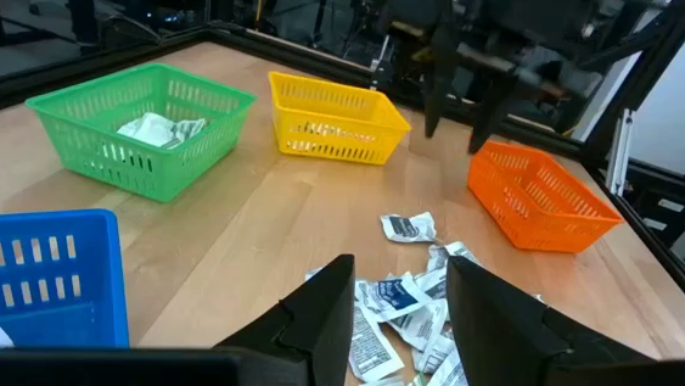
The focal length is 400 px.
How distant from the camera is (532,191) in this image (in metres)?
0.497

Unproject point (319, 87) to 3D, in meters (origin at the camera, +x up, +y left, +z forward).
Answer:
(0.131, 0.028, 0.496)

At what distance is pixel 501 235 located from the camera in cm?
41.3

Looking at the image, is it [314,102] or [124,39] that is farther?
[124,39]

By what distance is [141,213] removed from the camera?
302mm

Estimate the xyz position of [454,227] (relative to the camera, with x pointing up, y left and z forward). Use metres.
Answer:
(-0.035, -0.116, 0.402)

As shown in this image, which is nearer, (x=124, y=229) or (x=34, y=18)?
(x=124, y=229)

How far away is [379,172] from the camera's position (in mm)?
462

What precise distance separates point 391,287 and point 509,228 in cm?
18.7

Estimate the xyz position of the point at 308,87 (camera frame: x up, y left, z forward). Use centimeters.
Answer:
(13.0, 4.1, 49.3)

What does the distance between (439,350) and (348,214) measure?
154mm

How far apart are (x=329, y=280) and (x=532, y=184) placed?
1.583 ft

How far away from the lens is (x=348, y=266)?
97mm

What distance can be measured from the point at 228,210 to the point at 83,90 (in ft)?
0.496

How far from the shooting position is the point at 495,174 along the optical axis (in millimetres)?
428

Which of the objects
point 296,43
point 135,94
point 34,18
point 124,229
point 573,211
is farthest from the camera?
point 34,18

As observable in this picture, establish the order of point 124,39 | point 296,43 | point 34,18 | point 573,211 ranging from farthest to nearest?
point 34,18 → point 296,43 → point 124,39 → point 573,211

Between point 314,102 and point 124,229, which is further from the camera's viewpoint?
point 314,102

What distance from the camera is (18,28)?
2.894m

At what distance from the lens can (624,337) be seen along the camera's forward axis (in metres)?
0.323

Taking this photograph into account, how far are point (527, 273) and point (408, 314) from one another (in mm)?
161

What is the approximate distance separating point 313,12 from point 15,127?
6.928ft

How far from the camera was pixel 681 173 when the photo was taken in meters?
0.748
